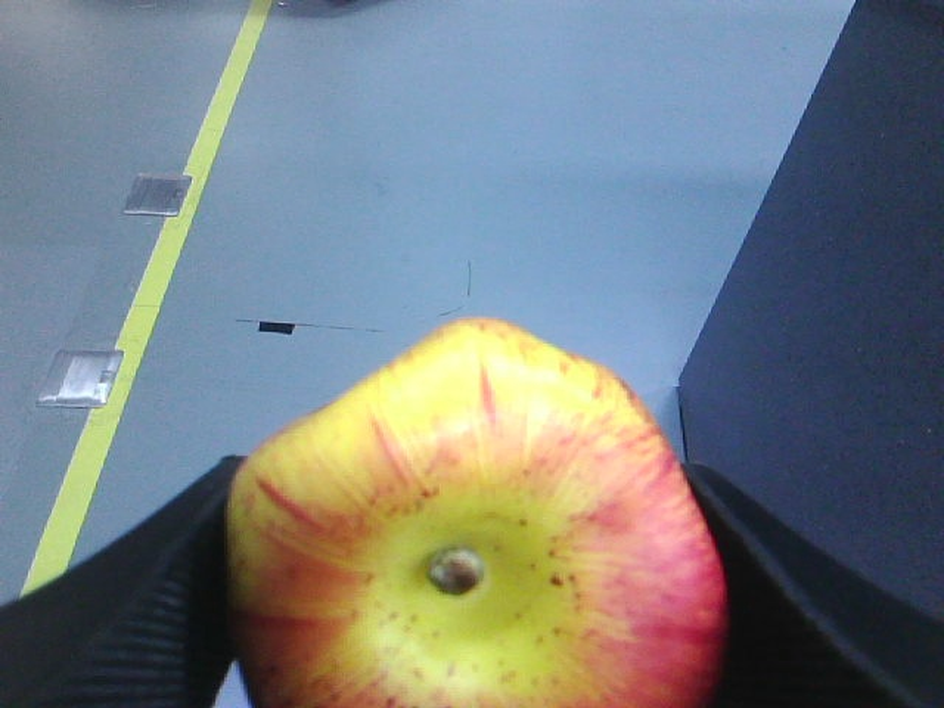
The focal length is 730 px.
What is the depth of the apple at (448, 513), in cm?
10.8
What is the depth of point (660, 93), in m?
1.705
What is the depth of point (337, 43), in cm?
182.2
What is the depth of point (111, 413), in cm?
124.5
